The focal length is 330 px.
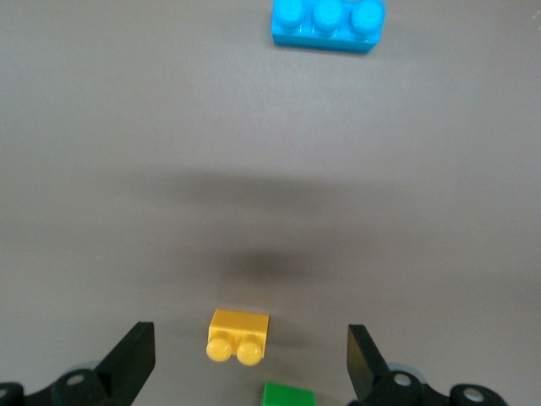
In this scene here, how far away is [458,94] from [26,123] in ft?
1.43

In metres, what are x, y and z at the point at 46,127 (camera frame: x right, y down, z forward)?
(-0.235, -0.083, 0.338)

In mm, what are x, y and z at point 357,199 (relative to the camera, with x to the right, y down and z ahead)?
(88, -8, 345)

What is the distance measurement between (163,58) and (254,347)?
0.30 metres

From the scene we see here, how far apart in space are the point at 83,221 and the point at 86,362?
195 millimetres

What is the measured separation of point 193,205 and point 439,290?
29.1cm

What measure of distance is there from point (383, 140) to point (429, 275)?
16.1 cm

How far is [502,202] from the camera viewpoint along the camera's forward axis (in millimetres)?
339

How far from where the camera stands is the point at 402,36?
301 mm

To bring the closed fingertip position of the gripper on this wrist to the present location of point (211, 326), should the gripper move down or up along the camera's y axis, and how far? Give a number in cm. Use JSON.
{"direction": "down", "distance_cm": 6.9}

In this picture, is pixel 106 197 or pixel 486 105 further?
pixel 106 197

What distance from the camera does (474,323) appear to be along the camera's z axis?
0.38 metres

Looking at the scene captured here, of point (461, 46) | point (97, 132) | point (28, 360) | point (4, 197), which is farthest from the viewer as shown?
point (28, 360)

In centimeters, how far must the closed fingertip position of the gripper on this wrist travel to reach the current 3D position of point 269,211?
19.7

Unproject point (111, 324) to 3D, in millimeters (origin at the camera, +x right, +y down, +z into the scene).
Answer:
(-200, 145, 401)

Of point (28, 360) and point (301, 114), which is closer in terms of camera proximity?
point (301, 114)

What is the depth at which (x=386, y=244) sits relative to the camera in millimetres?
357

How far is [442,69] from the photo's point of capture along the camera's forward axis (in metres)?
0.31

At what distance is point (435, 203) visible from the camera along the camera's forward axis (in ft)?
1.12

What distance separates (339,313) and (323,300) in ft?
0.08

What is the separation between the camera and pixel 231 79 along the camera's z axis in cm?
31.7

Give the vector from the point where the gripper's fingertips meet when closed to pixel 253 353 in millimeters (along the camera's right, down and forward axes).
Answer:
(-10, 91, 175)

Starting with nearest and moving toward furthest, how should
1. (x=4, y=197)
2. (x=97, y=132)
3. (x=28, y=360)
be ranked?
(x=97, y=132), (x=4, y=197), (x=28, y=360)

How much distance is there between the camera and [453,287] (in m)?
0.37

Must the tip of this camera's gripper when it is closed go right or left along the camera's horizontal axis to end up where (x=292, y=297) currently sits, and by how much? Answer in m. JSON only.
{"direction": "right", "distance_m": 0.033}

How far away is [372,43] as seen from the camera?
0.27m
